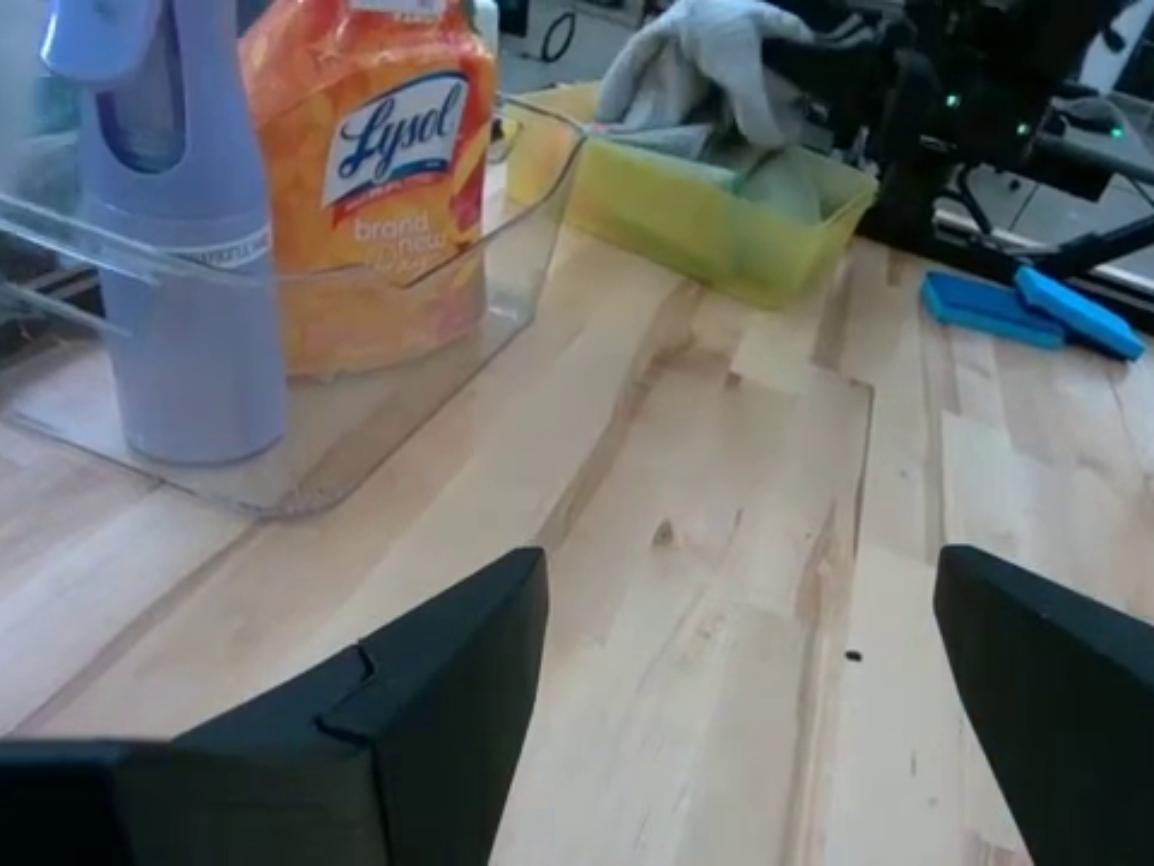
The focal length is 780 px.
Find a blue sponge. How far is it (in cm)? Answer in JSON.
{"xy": [1051, 299], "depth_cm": 61.8}
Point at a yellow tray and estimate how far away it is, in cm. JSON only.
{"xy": [667, 215], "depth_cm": 53.3}
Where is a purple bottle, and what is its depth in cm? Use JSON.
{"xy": [171, 167], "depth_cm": 23.5}
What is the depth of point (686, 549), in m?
0.328
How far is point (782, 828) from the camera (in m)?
0.239
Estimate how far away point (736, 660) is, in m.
0.288
